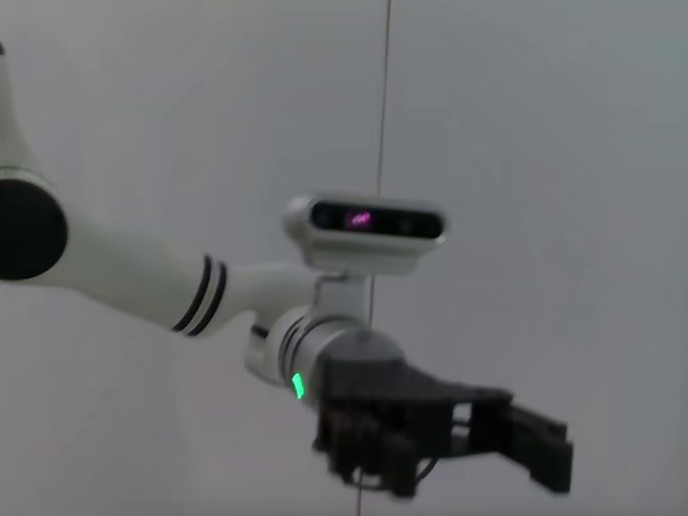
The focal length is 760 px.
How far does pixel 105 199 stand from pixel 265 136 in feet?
0.534

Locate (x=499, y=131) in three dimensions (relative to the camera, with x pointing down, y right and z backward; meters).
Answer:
(-0.128, 0.158, -0.772)

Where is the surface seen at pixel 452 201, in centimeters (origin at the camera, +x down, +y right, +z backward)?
(-5.8, 11.0, -77.3)

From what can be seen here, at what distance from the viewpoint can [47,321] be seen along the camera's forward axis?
739mm

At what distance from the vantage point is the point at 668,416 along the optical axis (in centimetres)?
81.5

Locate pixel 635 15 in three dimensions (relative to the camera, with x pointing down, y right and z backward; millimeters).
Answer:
(-246, 296, -772)

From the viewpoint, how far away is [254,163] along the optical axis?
750 mm

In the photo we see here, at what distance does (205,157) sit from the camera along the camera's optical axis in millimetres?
746

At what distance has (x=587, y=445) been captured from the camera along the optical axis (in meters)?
0.810

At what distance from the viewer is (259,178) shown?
75.2 centimetres

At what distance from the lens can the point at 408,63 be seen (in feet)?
2.479

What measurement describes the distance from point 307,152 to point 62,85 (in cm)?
23.4

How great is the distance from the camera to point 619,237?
0.793 m

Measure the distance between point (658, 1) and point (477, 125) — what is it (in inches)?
8.75

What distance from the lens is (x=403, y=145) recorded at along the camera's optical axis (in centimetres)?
76.3

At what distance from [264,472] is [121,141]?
0.352 meters

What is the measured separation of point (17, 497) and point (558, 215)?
0.600 metres

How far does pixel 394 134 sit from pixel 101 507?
18.25 inches
